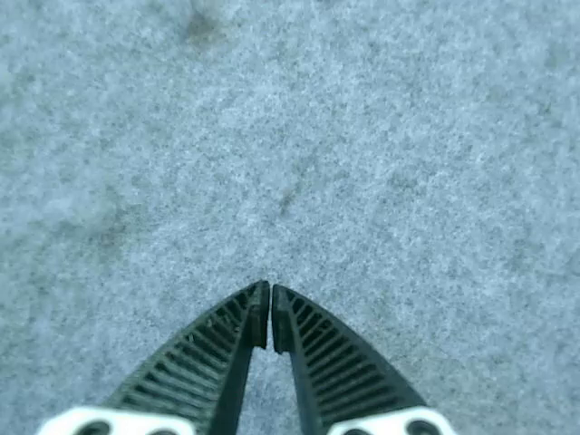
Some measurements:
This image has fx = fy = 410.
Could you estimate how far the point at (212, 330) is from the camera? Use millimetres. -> It's about 100 mm away.
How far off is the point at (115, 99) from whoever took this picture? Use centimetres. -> Somewhere near 15.6 cm.
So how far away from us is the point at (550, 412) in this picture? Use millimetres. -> Estimated at 132 mm.
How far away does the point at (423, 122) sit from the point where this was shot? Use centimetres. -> 15.3 cm from the camera.
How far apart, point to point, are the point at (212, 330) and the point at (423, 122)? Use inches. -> That's roughly 4.2 in.
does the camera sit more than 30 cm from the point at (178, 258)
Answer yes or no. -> no
